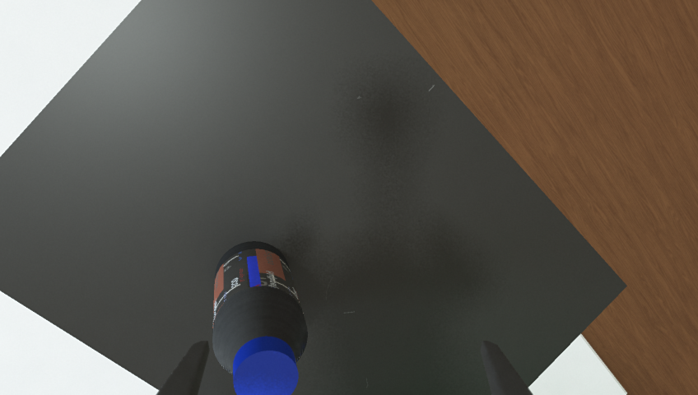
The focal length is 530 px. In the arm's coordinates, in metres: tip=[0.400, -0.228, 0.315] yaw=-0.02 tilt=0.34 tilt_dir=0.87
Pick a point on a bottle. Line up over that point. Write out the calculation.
Bottle: at (258, 320)
Spot straight below the gripper: (271, 167)
Error right in the picture ≈ -0.017 m
Error up in the picture ≈ -0.056 m
Picture right, in the arm's axes = (cos(yaw), sin(yaw)) = (cos(-0.02), sin(-0.02)) = (1.000, -0.020)
Picture up, in the arm's axes = (-sin(yaw), cos(yaw)) = (0.020, 1.000)
Move = error right × picture right + error up × picture up = -0.017 × (1.000, -0.020) + (-0.056) × (0.020, 1.000) = (-0.018, -0.056) m
New position = tip + move = (0.400, -0.228) + (-0.018, -0.056) = (0.382, -0.284) m
Length of the move = √((-0.018)² + (-0.056)²) = 0.059 m
Already lined up (within 0.02 m)? 0.059 ≥ 0.02, so no
